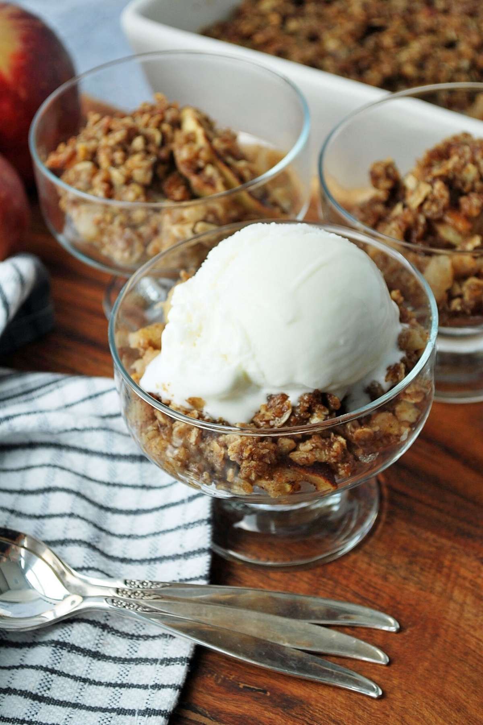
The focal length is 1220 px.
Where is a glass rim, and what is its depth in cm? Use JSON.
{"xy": [296, 427], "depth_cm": 33.5}
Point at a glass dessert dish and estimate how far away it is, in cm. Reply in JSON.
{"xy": [277, 452], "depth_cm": 34.8}
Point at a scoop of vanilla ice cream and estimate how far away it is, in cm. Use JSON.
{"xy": [275, 321], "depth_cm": 35.5}
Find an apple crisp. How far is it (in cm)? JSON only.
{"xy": [276, 415], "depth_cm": 35.7}
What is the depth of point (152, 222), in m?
0.45
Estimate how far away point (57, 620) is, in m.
0.37
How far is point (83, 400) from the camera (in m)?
0.44
